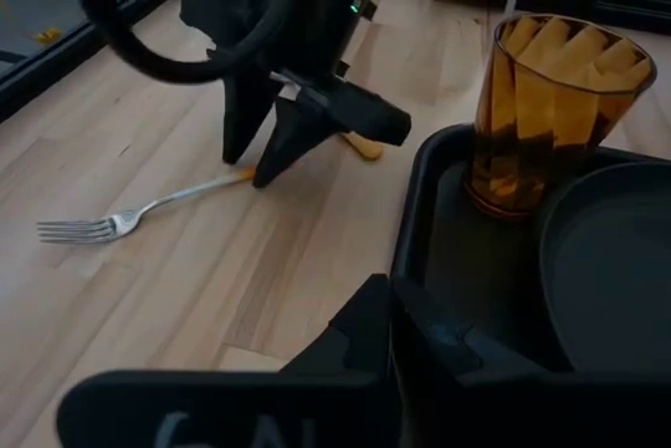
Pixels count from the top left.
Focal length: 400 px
Query: Which side of the image, left or right, is farther from the cup?
Result: left
Query: If this photo were rotated 180 degrees, would the cup end up right of centre?
Result: no
